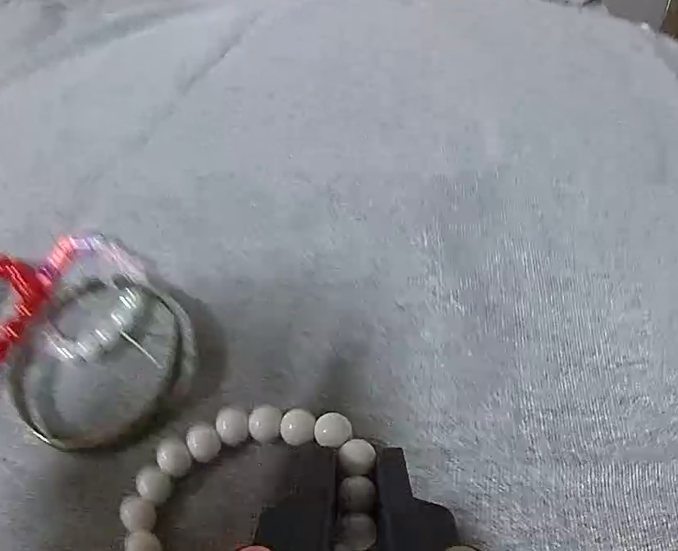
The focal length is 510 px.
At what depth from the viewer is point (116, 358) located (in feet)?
0.509

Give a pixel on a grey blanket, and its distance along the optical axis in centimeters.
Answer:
[423, 179], 21.2 centimeters

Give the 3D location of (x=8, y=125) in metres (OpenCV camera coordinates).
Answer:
(-0.228, -0.111, 0.286)

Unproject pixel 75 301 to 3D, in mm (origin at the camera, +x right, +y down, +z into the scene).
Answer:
(-99, 8, 172)

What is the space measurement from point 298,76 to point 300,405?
0.685 ft

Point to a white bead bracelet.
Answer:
(210, 442)

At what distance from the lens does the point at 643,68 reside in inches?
12.32

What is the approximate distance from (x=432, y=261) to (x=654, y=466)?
0.344 ft

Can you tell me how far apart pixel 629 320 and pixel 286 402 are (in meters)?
0.126

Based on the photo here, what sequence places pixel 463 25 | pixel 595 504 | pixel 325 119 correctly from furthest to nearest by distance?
pixel 463 25
pixel 325 119
pixel 595 504

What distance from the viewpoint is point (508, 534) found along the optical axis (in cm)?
11.7

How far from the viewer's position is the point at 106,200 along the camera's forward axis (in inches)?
8.34

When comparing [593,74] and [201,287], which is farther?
[593,74]

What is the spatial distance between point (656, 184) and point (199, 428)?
0.775 ft

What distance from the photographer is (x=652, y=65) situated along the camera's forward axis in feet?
1.046

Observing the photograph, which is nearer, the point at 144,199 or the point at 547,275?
the point at 547,275

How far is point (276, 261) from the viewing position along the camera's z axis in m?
0.181

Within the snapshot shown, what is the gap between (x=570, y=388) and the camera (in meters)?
0.146

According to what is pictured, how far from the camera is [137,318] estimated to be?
0.166 meters
